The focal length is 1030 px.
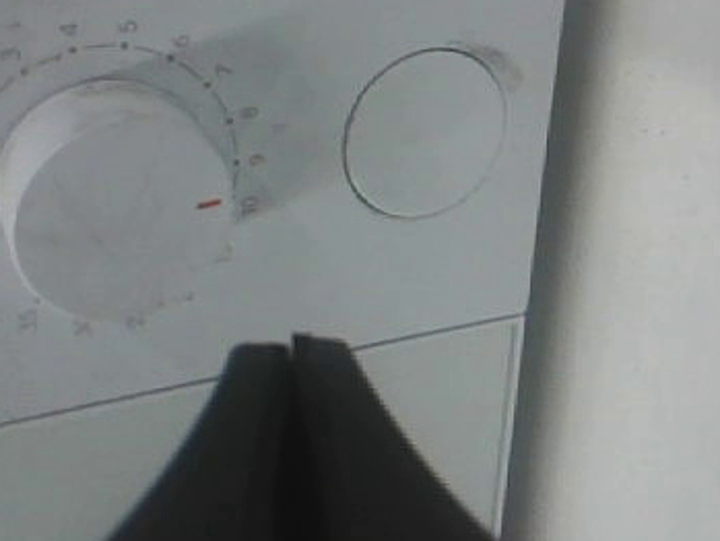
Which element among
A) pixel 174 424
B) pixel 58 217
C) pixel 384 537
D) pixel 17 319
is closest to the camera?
pixel 384 537

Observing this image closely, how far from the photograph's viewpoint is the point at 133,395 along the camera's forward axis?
201mm

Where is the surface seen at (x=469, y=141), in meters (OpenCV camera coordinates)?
(0.022, -0.026, 0.205)

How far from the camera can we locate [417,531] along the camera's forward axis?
8.1 centimetres

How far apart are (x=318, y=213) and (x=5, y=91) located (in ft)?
0.210

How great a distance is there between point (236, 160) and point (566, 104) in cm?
8.7

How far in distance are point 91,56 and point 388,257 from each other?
75 millimetres

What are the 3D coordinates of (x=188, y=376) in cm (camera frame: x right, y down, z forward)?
(-3.4, 2.1, 20.4)

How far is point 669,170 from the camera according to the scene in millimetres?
208

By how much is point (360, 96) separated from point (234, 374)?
0.309ft

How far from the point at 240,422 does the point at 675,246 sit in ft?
0.448

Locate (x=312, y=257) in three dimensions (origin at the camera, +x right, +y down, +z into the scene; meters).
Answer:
(-0.009, -0.003, 0.202)

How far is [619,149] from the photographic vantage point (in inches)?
8.69

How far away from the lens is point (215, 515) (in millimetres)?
82

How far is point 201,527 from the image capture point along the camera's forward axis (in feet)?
0.263

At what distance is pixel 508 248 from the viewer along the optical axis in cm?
22.3

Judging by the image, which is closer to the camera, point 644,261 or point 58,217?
point 58,217

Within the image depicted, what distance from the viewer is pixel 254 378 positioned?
0.106 meters

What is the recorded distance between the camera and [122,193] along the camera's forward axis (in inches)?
6.32

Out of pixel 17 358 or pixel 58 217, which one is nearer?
pixel 58 217

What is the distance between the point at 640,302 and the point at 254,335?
82mm

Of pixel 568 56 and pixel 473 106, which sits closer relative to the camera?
pixel 473 106

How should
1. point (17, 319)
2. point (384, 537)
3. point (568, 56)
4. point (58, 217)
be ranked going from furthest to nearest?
point (568, 56)
point (17, 319)
point (58, 217)
point (384, 537)
